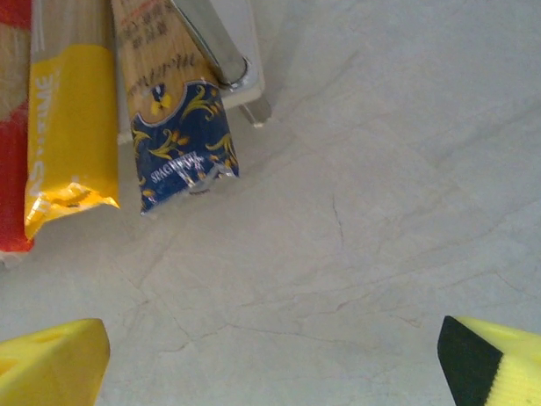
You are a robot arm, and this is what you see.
the spot at pixel [511, 125] distance to camera (cm): 25.9
the spot at pixel [473, 305] depth estimate (cm): 23.6
the spot at pixel [196, 395] depth (from camera) (cm): 27.7
point-to-point distance the spot at pixel [497, 108]–the spot at pixel [524, 55] (cm): 4.8
viewer distance to the spot at pixel [397, 164] (cm): 27.7
the spot at pixel [373, 112] ↔ the spot at pixel [397, 164] distance (cm): 5.2
true distance the spot at pixel [473, 305] to the spot at pixel [511, 125] (cm): 13.7
the spot at pixel [524, 55] camera depth (cm): 26.9
